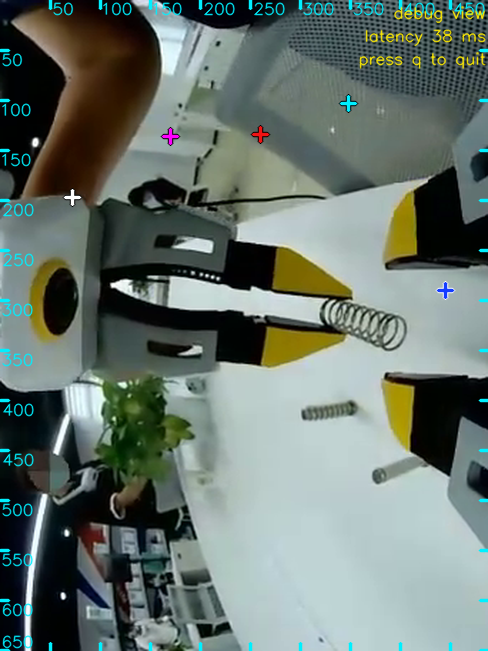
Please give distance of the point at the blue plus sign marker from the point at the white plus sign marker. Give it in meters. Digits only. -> 0.237
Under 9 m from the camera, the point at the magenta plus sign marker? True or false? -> True
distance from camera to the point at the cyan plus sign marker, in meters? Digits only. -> 0.204
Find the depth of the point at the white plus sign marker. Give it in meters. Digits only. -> 0.098
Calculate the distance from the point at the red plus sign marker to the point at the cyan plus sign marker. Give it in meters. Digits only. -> 0.102
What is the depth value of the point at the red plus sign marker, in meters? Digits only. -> 0.271
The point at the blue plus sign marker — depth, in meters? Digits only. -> 0.187
